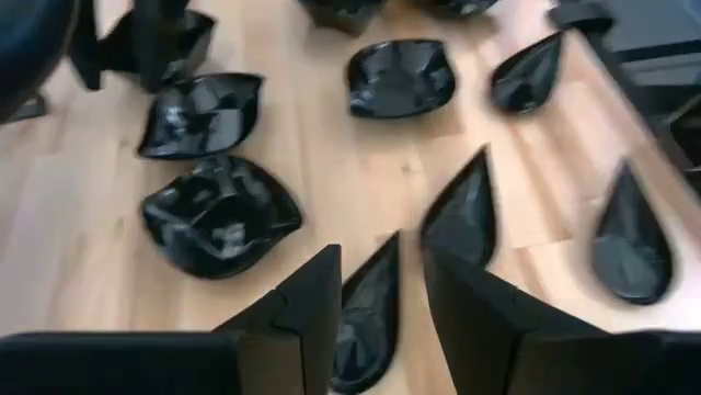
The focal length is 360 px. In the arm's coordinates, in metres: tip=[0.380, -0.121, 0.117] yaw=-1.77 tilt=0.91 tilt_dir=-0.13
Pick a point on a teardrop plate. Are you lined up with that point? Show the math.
Teardrop plate: at (367, 307)
Going straight down, the gripper lands at: (387, 336)
Error right in the image ~ -0.011 m
Error up in the image ~ 0.016 m
Image right, in the arm's axes = (cos(yaw), sin(yaw)) = (cos(-1.77), sin(-1.77)) = (-0.198, -0.980)
Image up, in the arm's axes = (-sin(yaw), cos(yaw)) = (0.980, -0.198)
Move = error right * image right + error up * image up = -0.011 * (-0.198, -0.980) + 0.016 * (0.980, -0.198) = (0.018, 0.008) m
Target = tip + move = (0.380, -0.121) + (0.018, 0.008) = (0.398, -0.113) m
Length of the move = sqrt(0.018**2 + 0.008**2) = 0.01970 m
Lined up (within 0.02 m)? 0.01970 < 0.02, so yes
